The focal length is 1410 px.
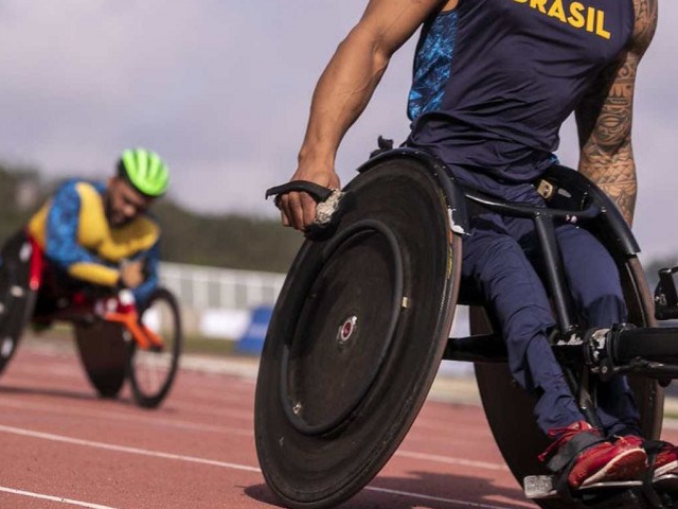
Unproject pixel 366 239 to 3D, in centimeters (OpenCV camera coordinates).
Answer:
(9, -5, 476)

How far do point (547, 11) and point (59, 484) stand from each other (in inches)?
96.4

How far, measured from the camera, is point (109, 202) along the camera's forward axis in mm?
11690

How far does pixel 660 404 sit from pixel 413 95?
1.35 m

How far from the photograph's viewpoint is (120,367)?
11.9 meters

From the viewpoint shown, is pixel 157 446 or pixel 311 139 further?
pixel 157 446

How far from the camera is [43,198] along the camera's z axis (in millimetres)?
54029

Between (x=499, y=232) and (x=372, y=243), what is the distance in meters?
0.43

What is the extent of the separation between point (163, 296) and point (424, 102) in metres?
7.19

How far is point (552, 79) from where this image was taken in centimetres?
469

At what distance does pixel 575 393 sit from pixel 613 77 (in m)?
1.32

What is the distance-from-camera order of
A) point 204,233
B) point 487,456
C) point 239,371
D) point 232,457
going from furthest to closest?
point 204,233 > point 239,371 > point 487,456 > point 232,457

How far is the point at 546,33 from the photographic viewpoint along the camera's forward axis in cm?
462

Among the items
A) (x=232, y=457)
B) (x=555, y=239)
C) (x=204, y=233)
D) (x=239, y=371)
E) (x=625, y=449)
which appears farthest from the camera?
(x=204, y=233)

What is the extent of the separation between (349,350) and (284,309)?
469 millimetres

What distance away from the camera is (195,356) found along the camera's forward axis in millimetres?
23634

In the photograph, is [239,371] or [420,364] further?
[239,371]

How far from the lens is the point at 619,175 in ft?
17.6

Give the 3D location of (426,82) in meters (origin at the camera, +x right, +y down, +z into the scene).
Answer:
(0.30, -0.59, 4.86)

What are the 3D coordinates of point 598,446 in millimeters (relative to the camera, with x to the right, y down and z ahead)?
(744, 552, 4057)

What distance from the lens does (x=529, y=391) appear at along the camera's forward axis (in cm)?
433

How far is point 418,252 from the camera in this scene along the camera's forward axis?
4.48 meters

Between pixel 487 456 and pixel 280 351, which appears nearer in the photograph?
pixel 280 351
